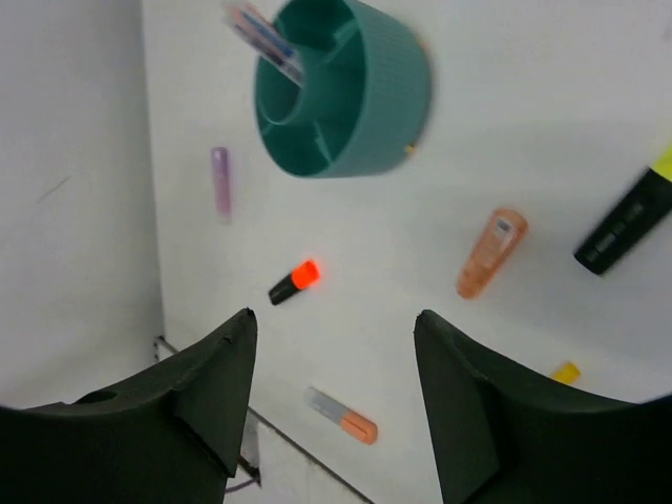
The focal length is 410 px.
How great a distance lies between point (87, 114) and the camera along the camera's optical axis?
31.47 inches

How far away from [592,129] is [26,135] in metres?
0.886

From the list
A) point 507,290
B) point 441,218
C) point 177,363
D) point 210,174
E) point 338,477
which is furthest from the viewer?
point 210,174

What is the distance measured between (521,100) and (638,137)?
0.084 m

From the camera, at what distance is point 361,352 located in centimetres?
47.2

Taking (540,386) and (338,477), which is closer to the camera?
(540,386)

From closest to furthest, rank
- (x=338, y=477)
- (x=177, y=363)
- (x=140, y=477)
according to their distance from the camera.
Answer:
(x=140, y=477), (x=177, y=363), (x=338, y=477)

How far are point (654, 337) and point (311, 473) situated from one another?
0.461 m

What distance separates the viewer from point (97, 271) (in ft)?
2.819

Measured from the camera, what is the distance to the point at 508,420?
0.220 ft

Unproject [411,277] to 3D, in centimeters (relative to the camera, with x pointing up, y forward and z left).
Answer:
(-2.0, 40.7, -6.6)

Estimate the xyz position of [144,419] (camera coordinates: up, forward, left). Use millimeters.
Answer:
(-25, 62, 30)

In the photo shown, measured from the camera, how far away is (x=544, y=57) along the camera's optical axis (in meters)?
0.294

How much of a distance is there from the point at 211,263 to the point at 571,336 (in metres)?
0.562

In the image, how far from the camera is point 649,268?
0.267 metres

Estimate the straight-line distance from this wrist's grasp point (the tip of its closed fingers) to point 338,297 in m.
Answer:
0.339

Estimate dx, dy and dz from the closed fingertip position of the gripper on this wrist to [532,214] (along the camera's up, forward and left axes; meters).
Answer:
(0.054, 0.166, -0.148)

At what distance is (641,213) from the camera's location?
0.254 meters

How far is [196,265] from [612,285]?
0.646 m

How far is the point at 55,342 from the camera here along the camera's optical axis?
82.8cm

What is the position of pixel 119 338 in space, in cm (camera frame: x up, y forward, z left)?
(-18.1, 91.4, 50.0)

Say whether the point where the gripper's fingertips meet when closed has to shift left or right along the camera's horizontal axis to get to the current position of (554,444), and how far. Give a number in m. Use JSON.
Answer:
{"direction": "right", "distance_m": 0.030}

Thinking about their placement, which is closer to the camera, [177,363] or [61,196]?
[177,363]

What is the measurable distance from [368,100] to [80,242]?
771 mm

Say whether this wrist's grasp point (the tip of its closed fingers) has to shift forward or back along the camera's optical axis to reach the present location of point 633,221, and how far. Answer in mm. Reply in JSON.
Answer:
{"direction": "forward", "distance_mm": 108}

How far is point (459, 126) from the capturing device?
1.142ft

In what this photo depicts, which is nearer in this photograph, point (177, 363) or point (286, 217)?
point (177, 363)
